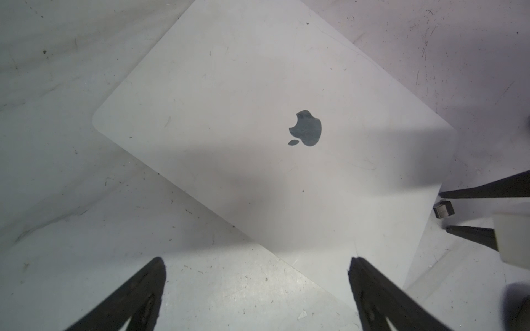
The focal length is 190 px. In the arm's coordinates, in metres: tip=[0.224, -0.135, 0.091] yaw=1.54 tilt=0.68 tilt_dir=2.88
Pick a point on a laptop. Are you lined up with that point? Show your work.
Laptop: at (229, 114)
Where the gripper would land if lowered vertically: (245, 239)
Error right in the image ≈ -0.018 m
Error up in the image ≈ 0.103 m
Image right, in the arm's axes = (cos(yaw), sin(yaw)) = (cos(1.54), sin(1.54)) = (0.031, 1.000)
Image up, in the arm's axes = (-sin(yaw), cos(yaw)) = (-1.000, 0.031)
Move = error right * image right + error up * image up = -0.018 * (0.031, 1.000) + 0.103 * (-1.000, 0.031) = (-0.104, -0.015) m
New position = tip + move = (0.224, -0.135) + (-0.104, -0.015) = (0.120, -0.150) m
Length of the move = sqrt((-0.104)^2 + (-0.015)^2) = 0.105 m
Lined up (within 0.02 m)? 0.105 >= 0.02, so no
